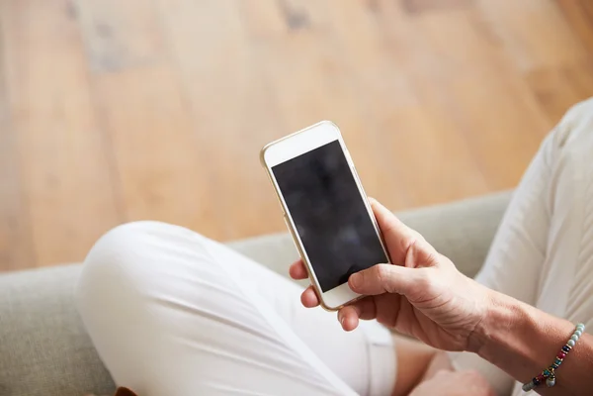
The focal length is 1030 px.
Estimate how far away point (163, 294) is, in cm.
77.7
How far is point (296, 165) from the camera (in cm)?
76.9
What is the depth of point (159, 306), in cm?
77.2
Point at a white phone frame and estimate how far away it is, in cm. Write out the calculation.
Location: (296, 150)
Opposite edges: (299, 131), (339, 307)
Size in pixels = √((339 - 299)² + (307 - 131)²) = 180 px
Real size ≈ 13.5 cm
Distance = focal length · real size / size in pixels = 1030 · 13.5 / 180 = 77.2 cm
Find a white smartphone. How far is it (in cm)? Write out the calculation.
Location: (324, 210)
Opposite edges: (298, 131), (354, 299)
Size in pixels = √((354 - 298)² + (299 - 131)²) = 177 px
Real size ≈ 13.3 cm
Distance = focal length · real size / size in pixels = 1030 · 13.3 / 177 = 77.4 cm
